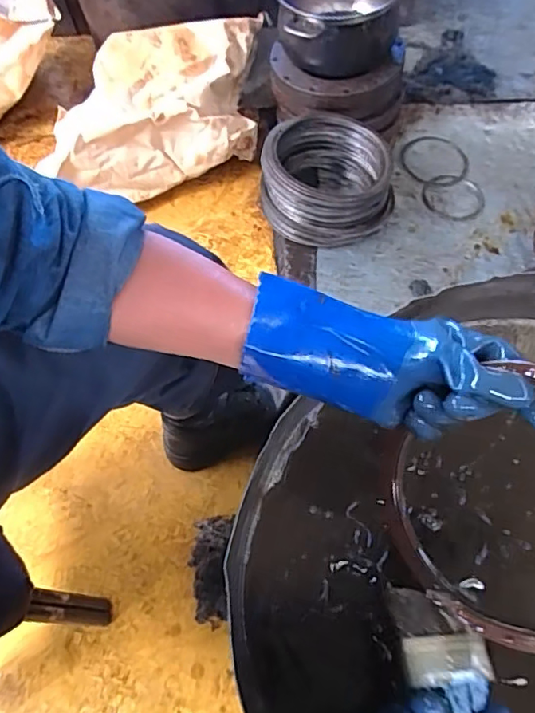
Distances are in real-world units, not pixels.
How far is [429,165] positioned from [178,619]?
3.062 ft

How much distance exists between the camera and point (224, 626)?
721 mm

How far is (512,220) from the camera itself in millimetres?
1023

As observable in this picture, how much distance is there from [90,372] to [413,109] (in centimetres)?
98.2

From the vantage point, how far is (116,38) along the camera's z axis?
1018 millimetres

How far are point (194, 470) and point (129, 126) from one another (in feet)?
1.987

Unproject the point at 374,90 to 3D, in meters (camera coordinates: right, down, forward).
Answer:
(0.189, -0.469, 0.964)

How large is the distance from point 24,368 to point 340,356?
244mm

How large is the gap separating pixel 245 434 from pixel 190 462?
9.2cm

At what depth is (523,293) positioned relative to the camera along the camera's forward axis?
0.533 metres

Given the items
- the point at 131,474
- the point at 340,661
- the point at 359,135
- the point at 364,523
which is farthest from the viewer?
the point at 359,135

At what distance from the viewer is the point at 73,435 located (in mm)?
481

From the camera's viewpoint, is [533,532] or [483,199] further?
[483,199]

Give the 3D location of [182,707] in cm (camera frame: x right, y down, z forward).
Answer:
(-10.7, 44.4, 68.4)

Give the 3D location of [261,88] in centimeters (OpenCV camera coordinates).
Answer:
(-1.3, -60.6, 123.5)

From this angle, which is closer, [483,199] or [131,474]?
[131,474]

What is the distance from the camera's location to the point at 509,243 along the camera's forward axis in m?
0.998

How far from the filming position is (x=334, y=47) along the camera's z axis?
942mm

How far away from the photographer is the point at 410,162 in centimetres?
110.7

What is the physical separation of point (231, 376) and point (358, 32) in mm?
646

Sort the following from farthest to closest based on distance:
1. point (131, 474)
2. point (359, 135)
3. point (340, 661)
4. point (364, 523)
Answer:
point (359, 135), point (131, 474), point (364, 523), point (340, 661)

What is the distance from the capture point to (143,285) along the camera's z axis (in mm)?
371

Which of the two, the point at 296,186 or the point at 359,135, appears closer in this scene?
the point at 296,186
